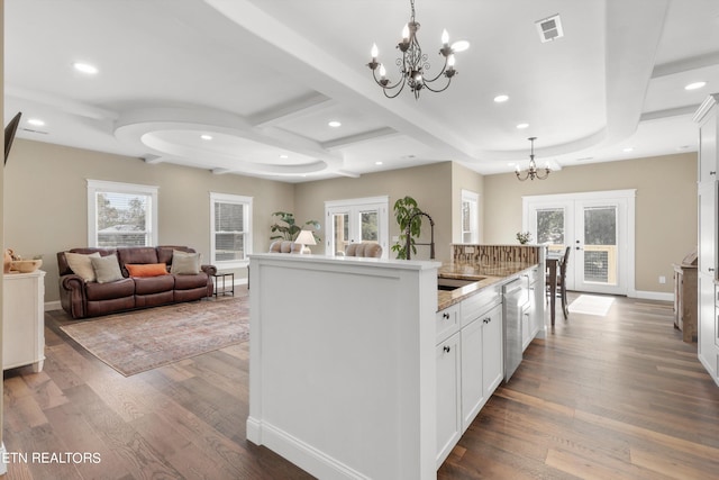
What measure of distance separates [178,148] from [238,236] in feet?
8.80

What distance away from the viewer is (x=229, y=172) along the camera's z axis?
7535 mm

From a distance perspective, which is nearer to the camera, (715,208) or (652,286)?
(715,208)

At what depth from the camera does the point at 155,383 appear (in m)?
2.74

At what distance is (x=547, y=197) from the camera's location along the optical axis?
7.33 m

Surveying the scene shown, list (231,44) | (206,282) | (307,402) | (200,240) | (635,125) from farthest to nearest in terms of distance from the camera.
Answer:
(200,240) > (206,282) > (635,125) > (231,44) > (307,402)

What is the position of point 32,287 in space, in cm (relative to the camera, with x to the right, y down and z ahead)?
(-280, 40, 293)

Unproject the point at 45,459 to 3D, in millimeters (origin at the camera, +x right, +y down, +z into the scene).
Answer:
(-1711, 1194, 1865)

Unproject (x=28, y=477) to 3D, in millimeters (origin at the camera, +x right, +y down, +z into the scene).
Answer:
(-1677, 1202, 1735)

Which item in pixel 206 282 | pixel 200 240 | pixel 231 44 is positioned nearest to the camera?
pixel 231 44

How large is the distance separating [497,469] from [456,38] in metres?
2.80

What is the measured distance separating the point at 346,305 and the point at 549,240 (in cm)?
714

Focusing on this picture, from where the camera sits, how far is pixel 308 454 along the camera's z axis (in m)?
1.76

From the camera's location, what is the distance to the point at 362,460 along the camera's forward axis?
1.57 m

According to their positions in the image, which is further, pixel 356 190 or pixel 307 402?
pixel 356 190

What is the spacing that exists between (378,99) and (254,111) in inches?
65.5

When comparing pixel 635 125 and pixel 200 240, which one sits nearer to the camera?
pixel 635 125

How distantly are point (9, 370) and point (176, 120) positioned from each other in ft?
9.35

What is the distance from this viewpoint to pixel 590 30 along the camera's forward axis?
2.44 m

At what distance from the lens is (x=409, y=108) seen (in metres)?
3.83

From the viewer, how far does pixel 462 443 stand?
1976mm

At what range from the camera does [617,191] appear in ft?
21.6

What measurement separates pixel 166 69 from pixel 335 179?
553 centimetres
